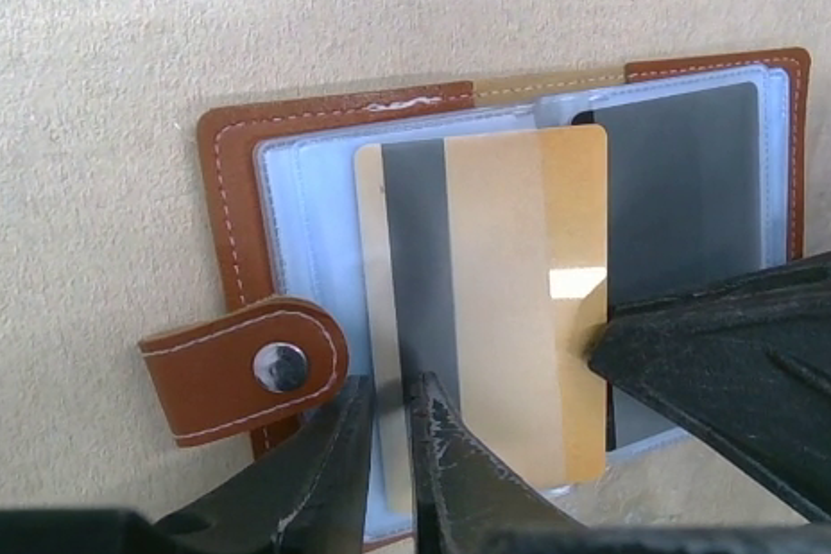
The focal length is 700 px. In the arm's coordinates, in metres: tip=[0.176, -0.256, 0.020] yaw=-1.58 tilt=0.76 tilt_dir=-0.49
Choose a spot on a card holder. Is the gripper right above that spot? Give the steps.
Card holder: at (303, 239)
Going straight down, the gripper lands at: (385, 385)
Gap right in the image ~ -0.017 m
Gap up in the image ~ 0.032 m
Image right, in the arm's axes = (cos(yaw), sin(yaw)) = (cos(-1.58), sin(-1.58)) = (-0.009, -1.000)
Image up, in the arm's axes = (-sin(yaw), cos(yaw)) = (1.000, -0.009)
Move = gap right * image right + gap up * image up = -0.017 * (-0.009, -1.000) + 0.032 * (1.000, -0.009) = (0.032, 0.017) m
Goal = tip + move = (0.176, -0.256) + (0.032, 0.017) = (0.208, -0.239) m
Length of the move = sqrt(0.032**2 + 0.017**2) = 0.036 m
Lined up (within 0.02 m)? 0.036 >= 0.02, so no
